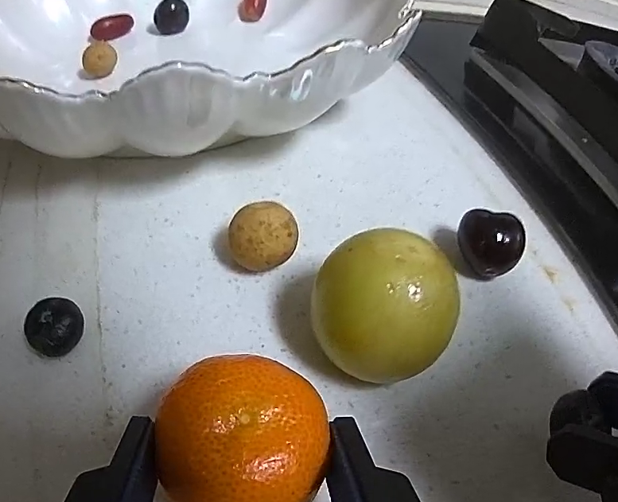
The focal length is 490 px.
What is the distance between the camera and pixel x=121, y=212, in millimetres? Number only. 203
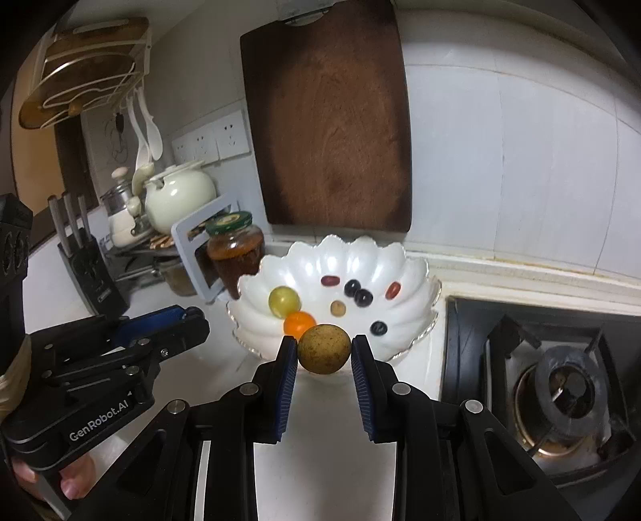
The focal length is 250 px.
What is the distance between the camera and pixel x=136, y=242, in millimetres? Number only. 446
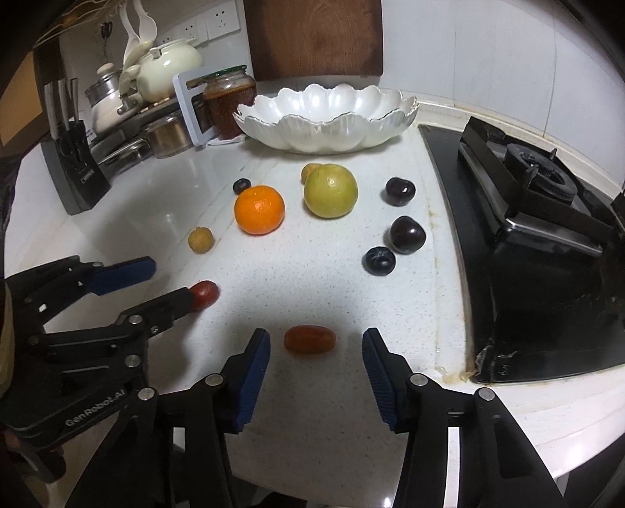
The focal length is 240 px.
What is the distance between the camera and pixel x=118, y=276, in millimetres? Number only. 121
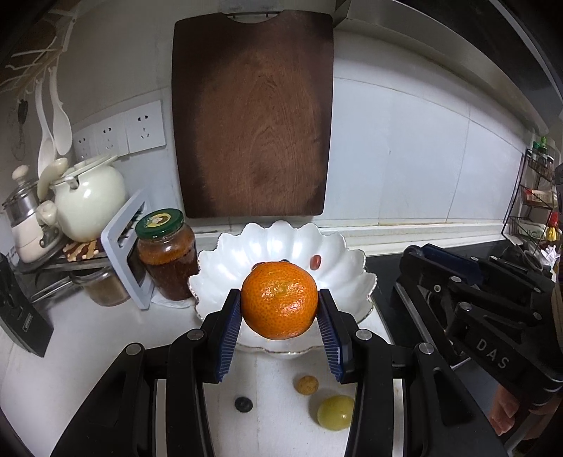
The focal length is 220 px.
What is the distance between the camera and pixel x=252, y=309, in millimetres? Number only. 104
